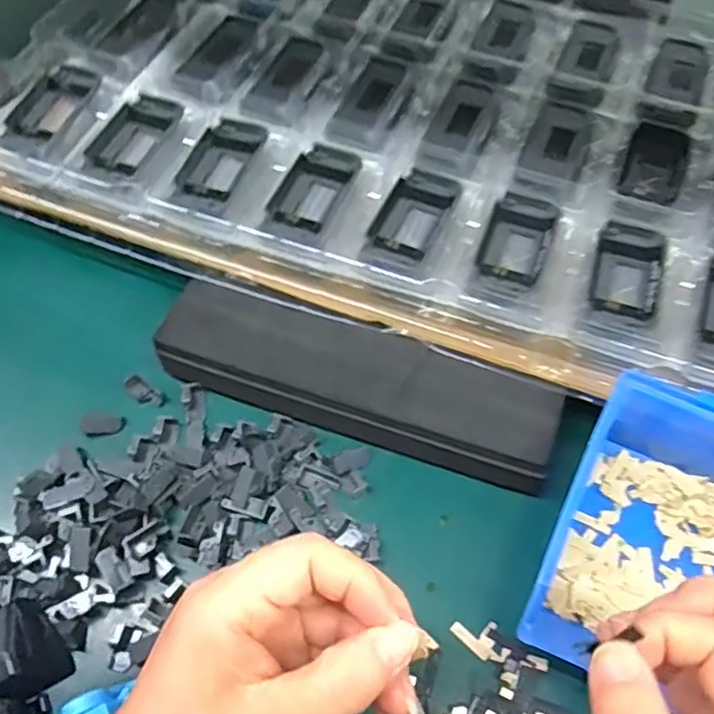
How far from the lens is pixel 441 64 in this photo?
448 mm

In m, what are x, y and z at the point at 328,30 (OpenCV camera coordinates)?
(-0.017, -0.213, 0.460)

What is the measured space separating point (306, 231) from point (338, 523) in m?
0.16

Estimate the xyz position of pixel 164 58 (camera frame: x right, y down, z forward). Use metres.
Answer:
(-0.122, -0.189, 0.452)

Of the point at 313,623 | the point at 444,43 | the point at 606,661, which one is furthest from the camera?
the point at 444,43

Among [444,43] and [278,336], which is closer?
[278,336]

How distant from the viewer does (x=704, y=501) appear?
32.3 centimetres

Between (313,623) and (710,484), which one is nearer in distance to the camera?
(313,623)

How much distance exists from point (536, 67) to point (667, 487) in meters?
0.28

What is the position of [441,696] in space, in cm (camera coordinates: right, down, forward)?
(4.0, 16.1, 29.2)

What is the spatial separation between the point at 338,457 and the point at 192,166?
18.8 centimetres

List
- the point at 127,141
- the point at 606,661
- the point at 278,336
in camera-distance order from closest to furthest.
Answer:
1. the point at 606,661
2. the point at 278,336
3. the point at 127,141

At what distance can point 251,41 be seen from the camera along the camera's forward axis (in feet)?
1.49

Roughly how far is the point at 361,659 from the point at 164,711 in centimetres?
6.2

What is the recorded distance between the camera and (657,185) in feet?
1.26

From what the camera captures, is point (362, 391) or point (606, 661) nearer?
point (606, 661)

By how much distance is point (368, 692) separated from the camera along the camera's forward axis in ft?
0.65

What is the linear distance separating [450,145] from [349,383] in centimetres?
16.5

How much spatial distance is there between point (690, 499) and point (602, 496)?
4.4 centimetres

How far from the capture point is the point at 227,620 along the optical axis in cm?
20.3

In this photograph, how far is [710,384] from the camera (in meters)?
0.31

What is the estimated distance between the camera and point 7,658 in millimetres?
222

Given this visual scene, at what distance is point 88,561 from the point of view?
325 mm
